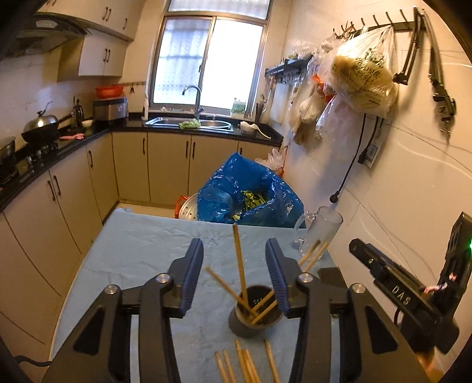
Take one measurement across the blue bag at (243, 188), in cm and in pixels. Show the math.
True size ≈ 40.5 cm
Opposite edges: (204, 185), (295, 193)
Size in pixels = √((295 − 204)² + (193 − 185)²) = 91 px
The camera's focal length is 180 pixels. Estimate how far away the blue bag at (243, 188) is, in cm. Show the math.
Distance = focal length × true size / size in pixels = 180 × 40.5 / 91 = 80.1 cm
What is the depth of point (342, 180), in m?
0.64
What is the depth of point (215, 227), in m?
0.54
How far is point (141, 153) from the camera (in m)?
1.33
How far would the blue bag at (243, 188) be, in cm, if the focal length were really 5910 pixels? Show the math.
Distance = focal length × true size / size in pixels = 5910 × 40.5 / 91 = 2630.3 cm
